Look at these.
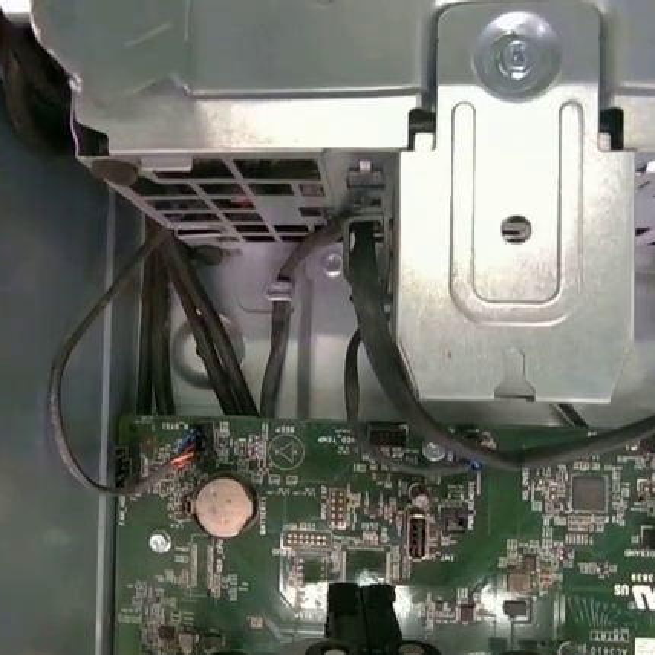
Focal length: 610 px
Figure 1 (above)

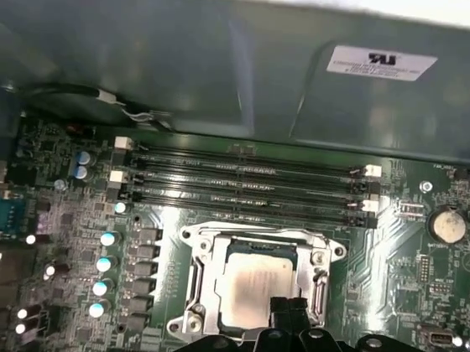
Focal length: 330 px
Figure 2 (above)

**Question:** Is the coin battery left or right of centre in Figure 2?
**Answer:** Right

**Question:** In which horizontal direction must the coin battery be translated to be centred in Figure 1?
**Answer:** Right

